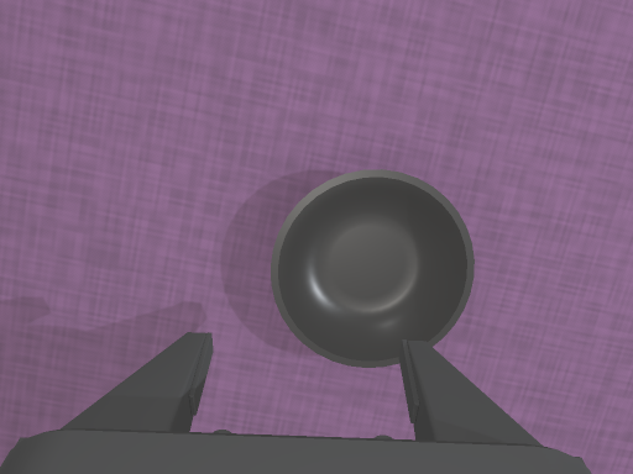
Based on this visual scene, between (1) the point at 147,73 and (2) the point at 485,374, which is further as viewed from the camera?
(2) the point at 485,374

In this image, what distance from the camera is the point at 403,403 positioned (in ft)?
0.788

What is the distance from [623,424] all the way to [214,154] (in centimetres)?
23.2

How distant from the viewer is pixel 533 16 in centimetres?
21.0

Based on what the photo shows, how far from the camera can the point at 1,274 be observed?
22.0 cm

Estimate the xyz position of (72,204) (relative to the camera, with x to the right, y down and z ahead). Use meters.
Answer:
(-0.103, -0.014, 0.216)

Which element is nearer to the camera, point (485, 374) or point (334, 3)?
point (334, 3)

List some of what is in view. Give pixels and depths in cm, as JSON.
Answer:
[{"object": "bowl", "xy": [371, 267], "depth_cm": 22.3}]

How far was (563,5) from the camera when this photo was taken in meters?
0.209

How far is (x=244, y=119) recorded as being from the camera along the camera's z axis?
0.212 m

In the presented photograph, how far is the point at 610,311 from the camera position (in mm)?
236

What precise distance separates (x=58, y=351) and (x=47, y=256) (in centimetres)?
4.4

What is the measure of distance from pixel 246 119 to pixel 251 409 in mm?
132

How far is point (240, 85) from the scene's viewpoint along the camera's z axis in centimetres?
21.0

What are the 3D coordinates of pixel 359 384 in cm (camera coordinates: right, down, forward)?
(2.0, 6.9, 23.7)

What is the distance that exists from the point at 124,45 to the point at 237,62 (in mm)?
46

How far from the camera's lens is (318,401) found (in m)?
0.238
